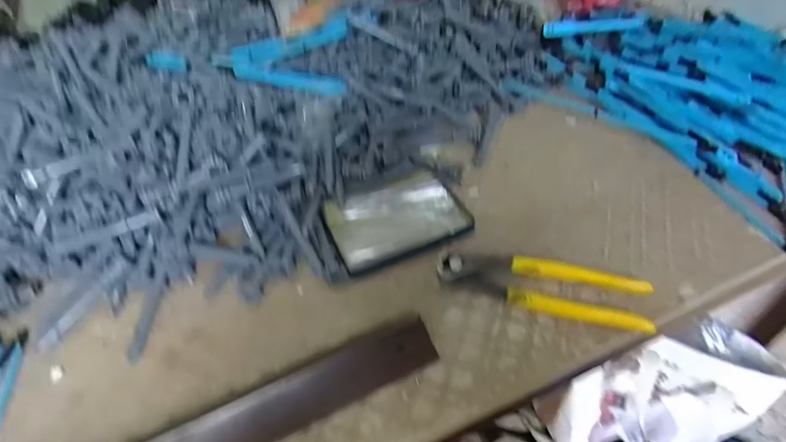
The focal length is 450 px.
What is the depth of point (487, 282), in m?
0.354
